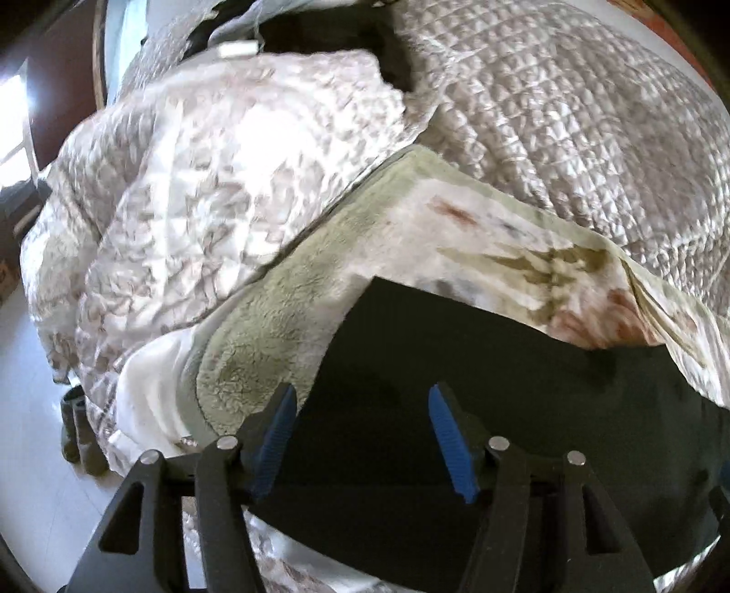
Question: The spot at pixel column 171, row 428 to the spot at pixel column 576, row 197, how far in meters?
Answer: approximately 0.592 m

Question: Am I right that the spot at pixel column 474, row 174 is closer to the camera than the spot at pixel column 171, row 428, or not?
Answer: no

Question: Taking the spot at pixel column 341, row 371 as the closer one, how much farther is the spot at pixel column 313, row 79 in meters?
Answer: approximately 0.056 m

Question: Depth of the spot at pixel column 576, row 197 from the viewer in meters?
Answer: approximately 0.346 m

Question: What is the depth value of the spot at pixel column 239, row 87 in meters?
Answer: approximately 0.146 m

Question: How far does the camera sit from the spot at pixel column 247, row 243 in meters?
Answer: approximately 0.186 m

